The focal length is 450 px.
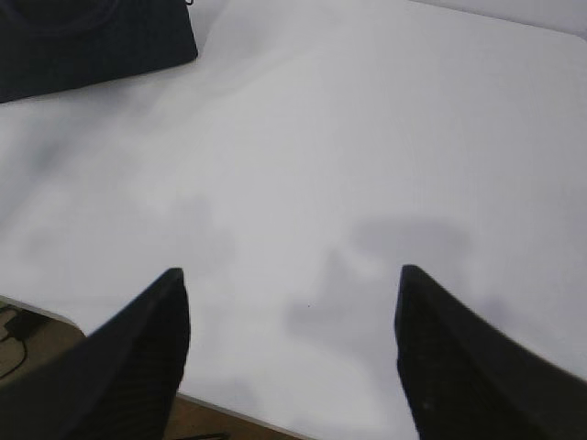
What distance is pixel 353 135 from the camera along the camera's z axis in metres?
0.489

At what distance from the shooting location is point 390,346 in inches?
14.00

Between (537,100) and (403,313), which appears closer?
(403,313)

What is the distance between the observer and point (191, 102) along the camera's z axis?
0.505m

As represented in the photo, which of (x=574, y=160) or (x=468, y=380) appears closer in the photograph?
(x=468, y=380)

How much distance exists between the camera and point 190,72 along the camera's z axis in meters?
0.536

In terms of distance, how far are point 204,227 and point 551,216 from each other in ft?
1.085

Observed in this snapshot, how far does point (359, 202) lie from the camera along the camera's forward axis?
436mm

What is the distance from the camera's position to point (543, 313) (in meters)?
0.378

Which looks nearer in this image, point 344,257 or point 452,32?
point 344,257

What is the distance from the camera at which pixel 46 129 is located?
0.465m

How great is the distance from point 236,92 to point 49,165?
209 millimetres

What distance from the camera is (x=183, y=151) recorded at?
46.2 centimetres

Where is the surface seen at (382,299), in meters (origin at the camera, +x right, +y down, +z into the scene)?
(0.073, 0.080, 0.379)

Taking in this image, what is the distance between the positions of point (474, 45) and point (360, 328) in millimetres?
428

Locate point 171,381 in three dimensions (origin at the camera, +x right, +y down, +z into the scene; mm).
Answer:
(-29, 41, 104)

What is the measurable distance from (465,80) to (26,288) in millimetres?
512

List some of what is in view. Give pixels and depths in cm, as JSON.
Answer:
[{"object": "bag", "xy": [93, 41], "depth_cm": 47.3}]
